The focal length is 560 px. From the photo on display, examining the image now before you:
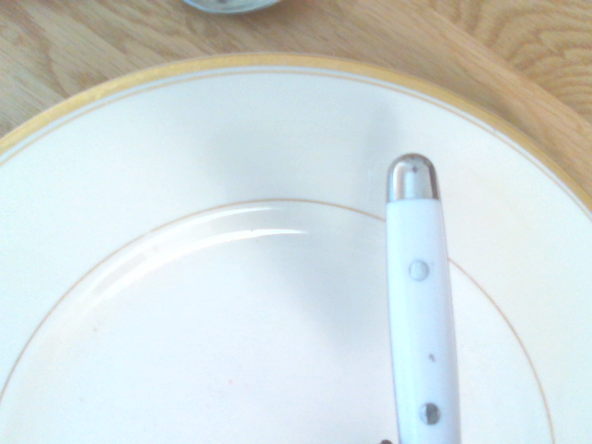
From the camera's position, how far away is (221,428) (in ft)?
0.602

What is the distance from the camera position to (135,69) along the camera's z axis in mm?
191

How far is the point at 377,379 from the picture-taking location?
187mm

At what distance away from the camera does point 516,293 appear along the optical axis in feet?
0.596

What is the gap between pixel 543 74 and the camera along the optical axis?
0.206m

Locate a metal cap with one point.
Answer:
(413, 180)

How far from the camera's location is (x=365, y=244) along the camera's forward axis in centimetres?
19.0

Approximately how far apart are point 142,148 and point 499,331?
12.8 centimetres

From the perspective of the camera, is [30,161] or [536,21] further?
[536,21]

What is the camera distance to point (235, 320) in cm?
18.6

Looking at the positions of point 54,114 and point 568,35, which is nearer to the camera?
point 54,114

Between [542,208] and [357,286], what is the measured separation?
6.4 cm

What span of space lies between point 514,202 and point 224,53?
0.109 meters

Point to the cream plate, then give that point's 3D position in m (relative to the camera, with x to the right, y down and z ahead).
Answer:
(166, 304), at (-0.043, 0.029, 0.184)

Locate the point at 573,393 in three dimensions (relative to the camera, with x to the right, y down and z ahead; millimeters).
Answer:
(87, 56, 178)

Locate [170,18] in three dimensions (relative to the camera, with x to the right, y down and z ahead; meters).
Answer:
(-0.043, -0.068, 0.194)

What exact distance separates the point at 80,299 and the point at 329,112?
99 mm

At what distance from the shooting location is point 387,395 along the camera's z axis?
0.186m
